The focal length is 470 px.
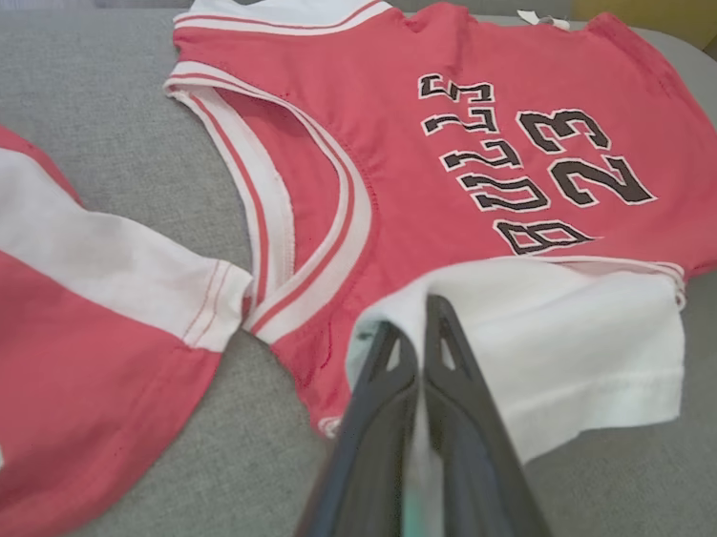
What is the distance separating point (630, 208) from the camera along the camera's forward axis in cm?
29.2

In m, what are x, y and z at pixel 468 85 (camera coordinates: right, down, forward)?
(0.079, -0.132, 0.328)

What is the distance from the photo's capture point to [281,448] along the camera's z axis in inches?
7.03

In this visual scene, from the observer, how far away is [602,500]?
0.20 metres

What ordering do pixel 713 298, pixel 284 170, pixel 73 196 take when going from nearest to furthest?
pixel 73 196 < pixel 284 170 < pixel 713 298

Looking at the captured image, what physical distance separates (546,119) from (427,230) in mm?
157

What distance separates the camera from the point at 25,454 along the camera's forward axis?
5.83 inches

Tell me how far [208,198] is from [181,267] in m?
0.04

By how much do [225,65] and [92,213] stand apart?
12.7cm

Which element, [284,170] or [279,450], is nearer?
[279,450]

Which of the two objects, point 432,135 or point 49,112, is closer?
point 49,112

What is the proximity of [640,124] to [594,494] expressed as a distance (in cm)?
29.4

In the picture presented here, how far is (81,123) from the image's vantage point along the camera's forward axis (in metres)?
0.24

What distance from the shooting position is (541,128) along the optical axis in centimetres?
31.7

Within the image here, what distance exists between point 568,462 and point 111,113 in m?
0.28

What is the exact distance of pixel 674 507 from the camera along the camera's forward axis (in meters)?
0.20

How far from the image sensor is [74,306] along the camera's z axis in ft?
0.61

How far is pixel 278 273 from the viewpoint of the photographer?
0.21 metres

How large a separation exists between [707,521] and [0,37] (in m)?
0.45

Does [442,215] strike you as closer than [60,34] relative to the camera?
Yes

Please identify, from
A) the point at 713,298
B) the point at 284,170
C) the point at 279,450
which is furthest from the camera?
the point at 713,298

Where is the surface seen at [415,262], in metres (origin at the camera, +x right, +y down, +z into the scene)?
(0.028, -0.003, 0.227)

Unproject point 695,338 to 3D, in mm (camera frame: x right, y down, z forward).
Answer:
(201, 42, 254)
